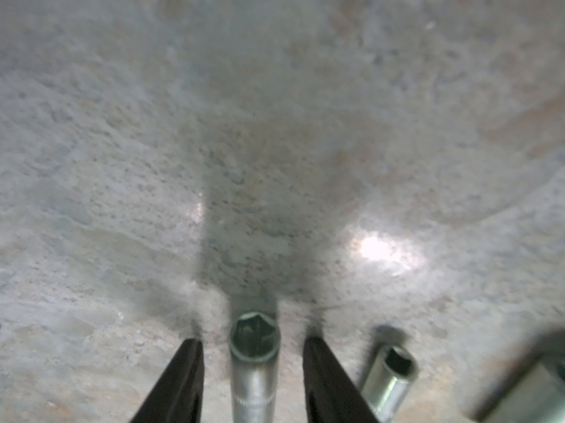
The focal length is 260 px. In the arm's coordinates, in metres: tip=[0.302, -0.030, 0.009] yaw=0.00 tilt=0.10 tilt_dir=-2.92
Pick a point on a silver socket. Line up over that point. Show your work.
Silver socket: pixel (253, 370)
Where the gripper would land: (253, 352)
Offset right in the picture ≈ 0.001 m
Offset up in the picture ≈ 0.009 m (measured parallel to the ground, though from here the point appears below the landing spot)
Picture right, in the arm's axes = (cos(yaw), sin(yaw)) = (cos(0.00), sin(0.00)) = (1.000, 0.000)
Picture up, in the arm's axes = (-sin(yaw), cos(yaw)) = (0.000, 1.000)
Move = offset right × picture right + offset up × picture up = 0.001 × (1.000, 0.000) + 0.009 × (0.000, 1.000) = (0.001, 0.009) m
Target = tip + move = (0.302, -0.030) + (0.001, 0.009) = (0.303, -0.021) m
Distance to move = √(0.001² + 0.009²) = 0.009 m
Already lined up (within 0.02 m)? 0.009 < 0.02, so yes
